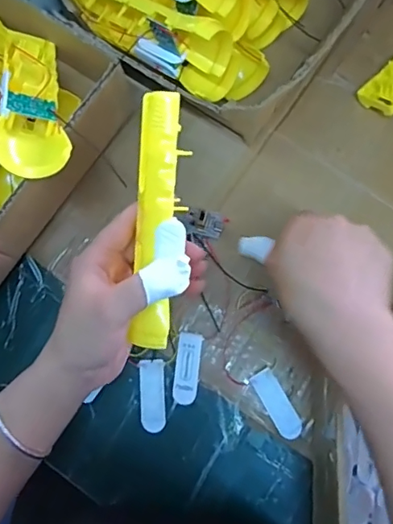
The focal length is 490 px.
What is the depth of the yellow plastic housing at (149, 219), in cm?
31.5
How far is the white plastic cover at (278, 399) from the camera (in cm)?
41.1
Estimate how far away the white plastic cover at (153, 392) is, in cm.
41.9
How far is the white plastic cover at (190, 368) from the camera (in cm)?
41.7
